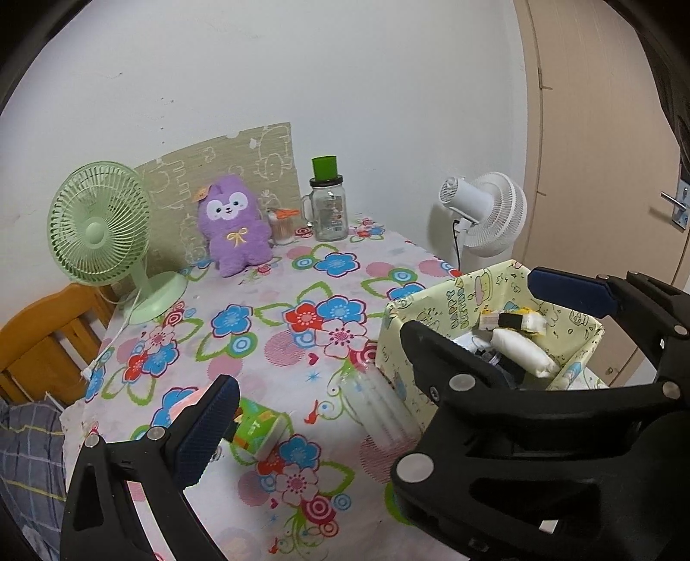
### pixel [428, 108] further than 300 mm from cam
yes

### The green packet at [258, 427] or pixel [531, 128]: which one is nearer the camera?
That would be the green packet at [258, 427].

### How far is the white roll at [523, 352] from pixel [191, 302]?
Straight line: 529 mm.

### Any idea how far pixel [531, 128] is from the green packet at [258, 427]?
I get 1374 mm.

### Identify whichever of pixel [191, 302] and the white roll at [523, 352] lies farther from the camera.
Pixel [191, 302], it's more distant.

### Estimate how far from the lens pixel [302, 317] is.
Roughly 386 mm from the viewpoint.

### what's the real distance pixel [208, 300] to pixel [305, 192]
Estimated: 374 mm.

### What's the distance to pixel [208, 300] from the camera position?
Estimated at 448 mm.

